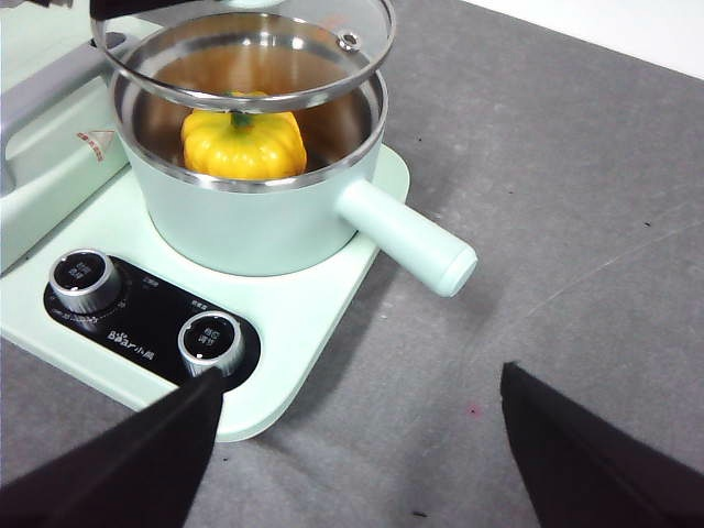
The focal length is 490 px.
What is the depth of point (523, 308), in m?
0.39
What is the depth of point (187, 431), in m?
0.10
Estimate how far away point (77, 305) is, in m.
0.28
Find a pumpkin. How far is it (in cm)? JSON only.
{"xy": [238, 145], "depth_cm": 31.5}
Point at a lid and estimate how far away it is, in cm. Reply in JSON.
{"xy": [304, 52], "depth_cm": 33.6}
